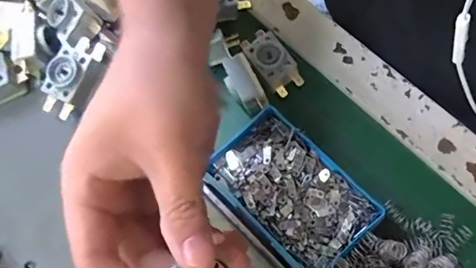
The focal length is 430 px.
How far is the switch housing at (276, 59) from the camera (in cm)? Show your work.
Edge pixels: (258, 30), (301, 86)
Physical span: about 5.5 cm
Apparent span = sqrt((301 - 258)^2 + (86 - 30)^2) = 71 px
Depth = focal length * physical span / apparent span = 430 * 5.5 / 71 = 33.3 cm
